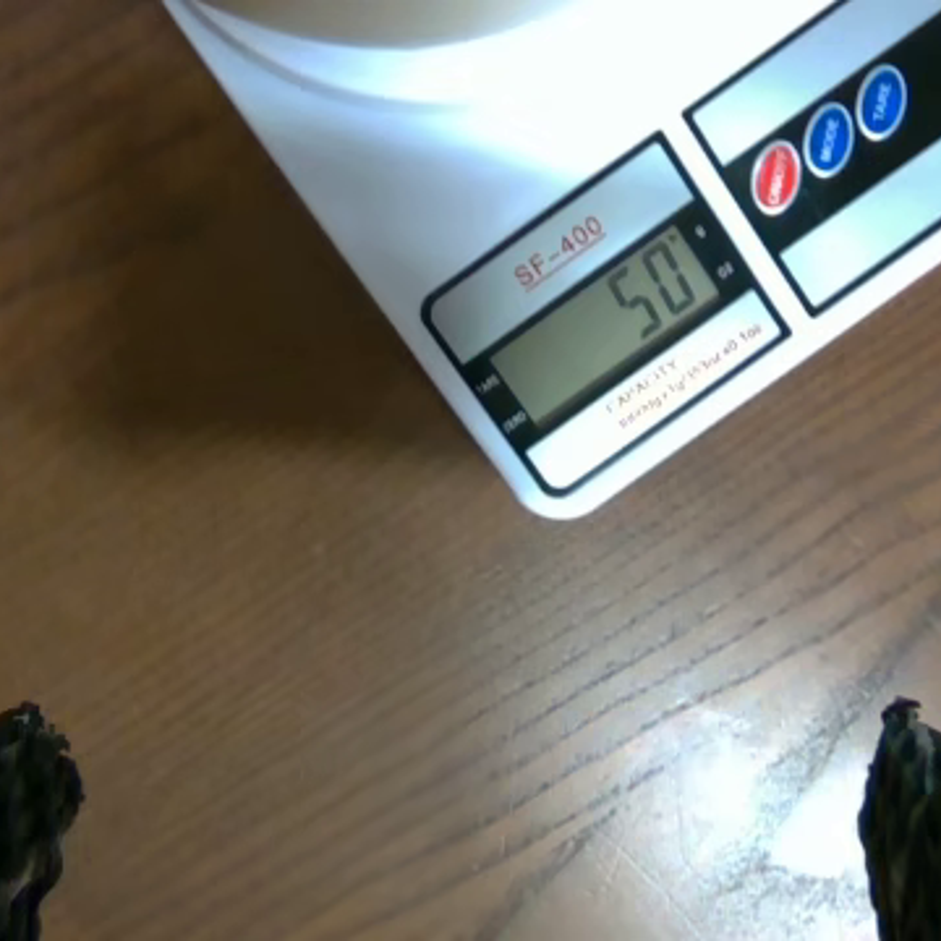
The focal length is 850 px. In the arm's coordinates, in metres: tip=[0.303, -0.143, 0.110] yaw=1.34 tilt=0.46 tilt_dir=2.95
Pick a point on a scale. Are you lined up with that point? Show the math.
Scale: at (633, 186)
Where the gripper would land: (479, 605)
Offset right in the image: about 0.034 m
Offset up in the image: about 0.097 m
Image right, in the arm's axes = (cos(yaw), sin(yaw)) = (cos(1.34), sin(1.34)) = (0.229, 0.973)
Image up, in the arm's axes = (-sin(yaw), cos(yaw)) = (-0.973, 0.229)
Move = offset right * image right + offset up * image up = 0.034 * (0.229, 0.973) + 0.097 * (-0.973, 0.229) = (-0.087, 0.055) m
New position = tip + move = (0.303, -0.143) + (-0.087, 0.055) = (0.216, -0.088) m
Length of the move = sqrt((-0.087)^2 + 0.055^2) = 0.103 m
Lined up (within 0.02 m)? 0.103 >= 0.02, so no
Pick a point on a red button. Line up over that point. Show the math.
Red button: at (777, 171)
Where the gripper would land: (479, 605)
Offset right in the image: about 0.066 m
Offset up in the image: about 0.102 m
Image right, in the arm's axes = (cos(yaw), sin(yaw)) = (cos(1.34), sin(1.34)) = (0.229, 0.973)
Image up, in the arm's axes = (-sin(yaw), cos(yaw)) = (-0.973, 0.229)
Move = offset right * image right + offset up * image up = 0.066 * (0.229, 0.973) + 0.102 * (-0.973, 0.229) = (-0.084, 0.088) m
New position = tip + move = (0.303, -0.143) + (-0.084, 0.088) = (0.219, -0.055) m
Length of the move = sqrt((-0.084)^2 + 0.088^2) = 0.122 m
Lined up to begin with (within 0.02 m)? 0.122 >= 0.02, so no
